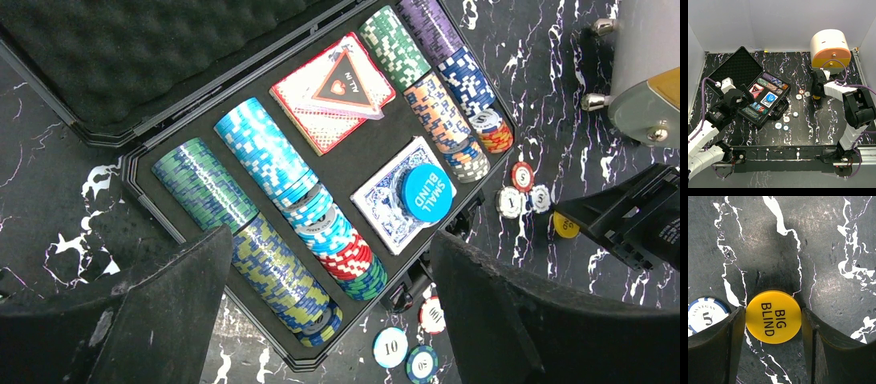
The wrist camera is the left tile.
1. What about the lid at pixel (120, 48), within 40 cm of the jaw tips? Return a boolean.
True
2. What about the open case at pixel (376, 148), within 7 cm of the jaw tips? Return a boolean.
False
